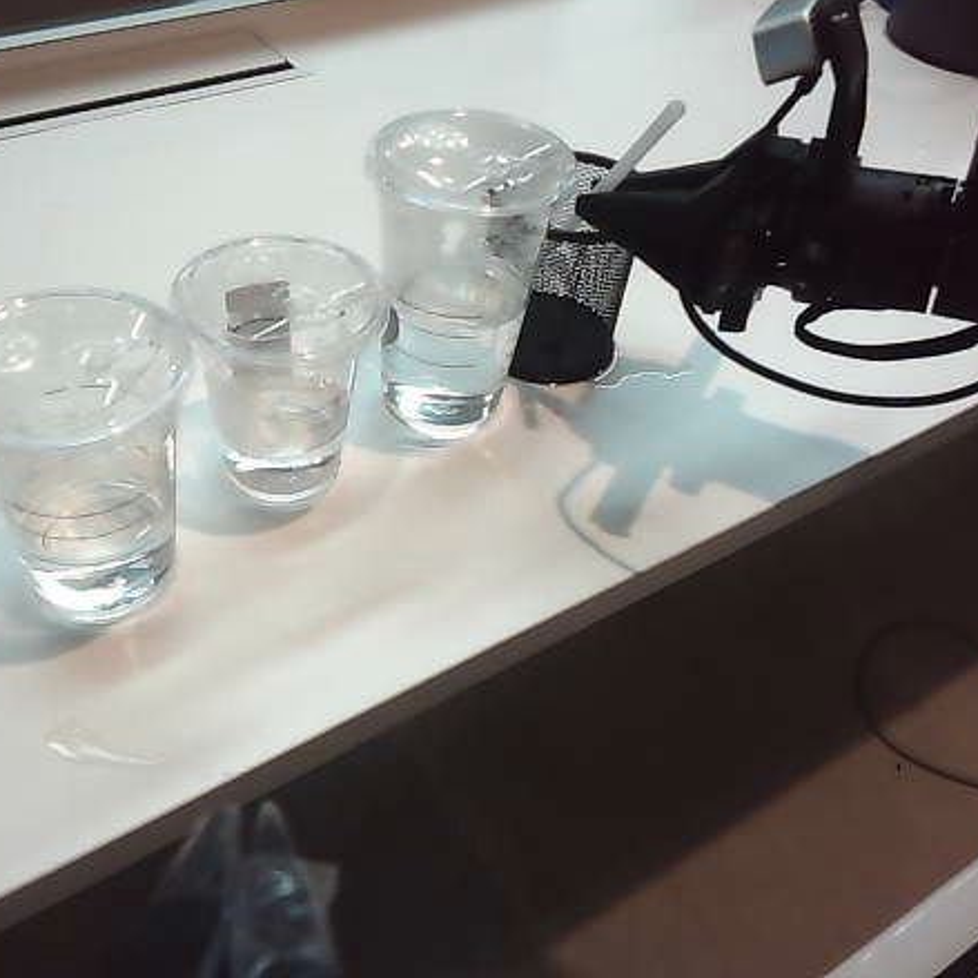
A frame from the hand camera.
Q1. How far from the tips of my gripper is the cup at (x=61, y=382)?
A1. 30.3 centimeters

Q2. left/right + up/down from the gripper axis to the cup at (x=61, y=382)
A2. 9.8 centimeters to the left and 8.2 centimeters down

